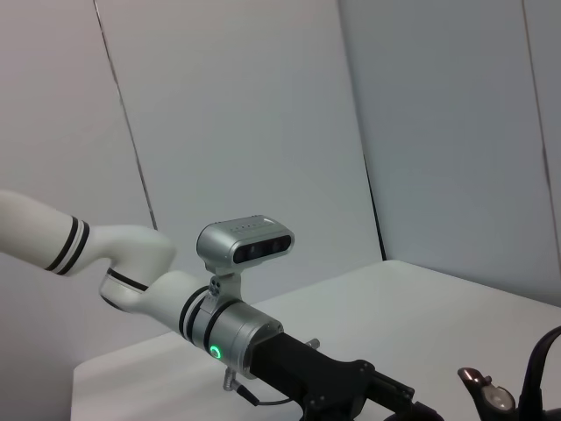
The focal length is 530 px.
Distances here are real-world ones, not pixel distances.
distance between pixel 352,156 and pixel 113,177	427 mm
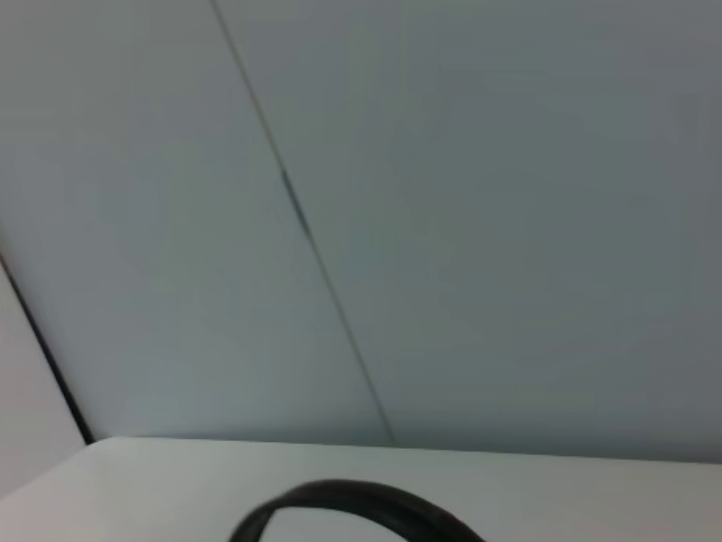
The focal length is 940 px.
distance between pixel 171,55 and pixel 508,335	296 mm
